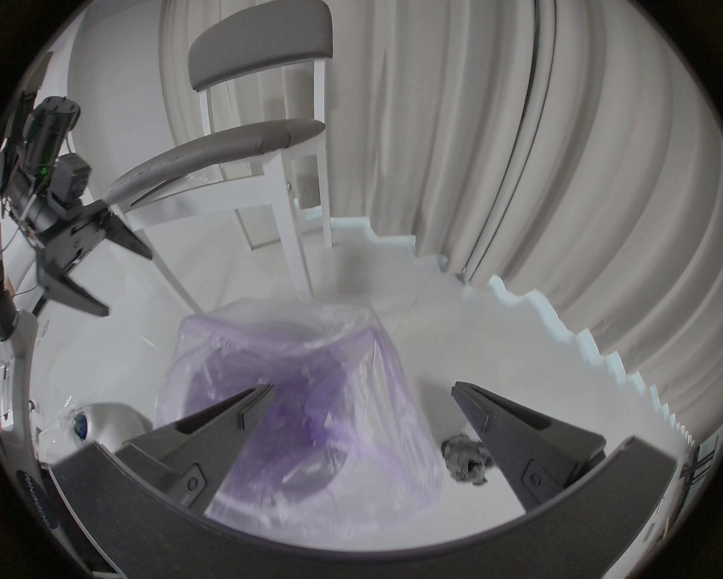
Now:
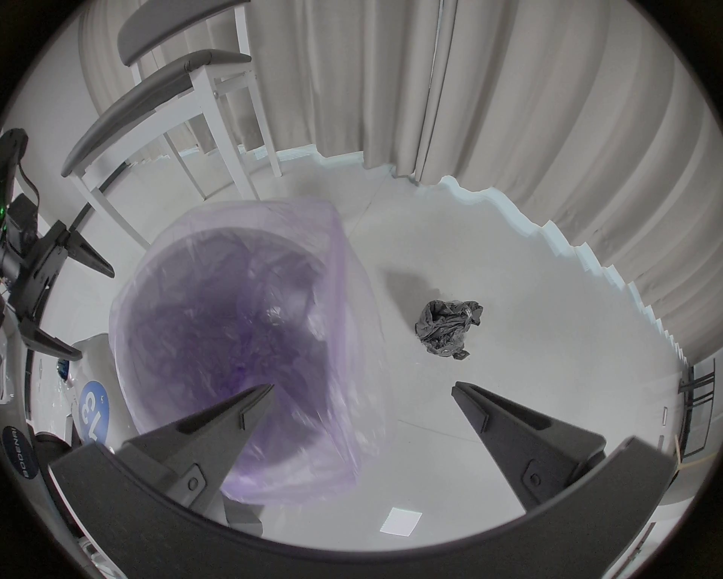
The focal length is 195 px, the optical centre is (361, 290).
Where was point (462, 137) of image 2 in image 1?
[517, 243]
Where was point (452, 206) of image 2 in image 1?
[496, 310]
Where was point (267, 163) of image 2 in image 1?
[320, 228]
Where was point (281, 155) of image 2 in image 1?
[334, 221]
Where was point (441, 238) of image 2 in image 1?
[482, 349]
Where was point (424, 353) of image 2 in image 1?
[447, 470]
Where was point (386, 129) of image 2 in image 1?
[444, 222]
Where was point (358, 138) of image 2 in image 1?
[413, 223]
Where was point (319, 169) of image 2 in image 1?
[370, 246]
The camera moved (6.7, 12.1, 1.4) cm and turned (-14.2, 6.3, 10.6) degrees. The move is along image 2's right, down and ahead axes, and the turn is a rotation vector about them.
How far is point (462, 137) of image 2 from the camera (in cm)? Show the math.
Same point in image 1: (517, 243)
Lens distortion: too large to triangulate
Depth ≈ 45.0 cm
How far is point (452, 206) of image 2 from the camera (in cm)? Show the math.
Same point in image 1: (496, 310)
Lens distortion: too large to triangulate
Depth ≈ 56.8 cm
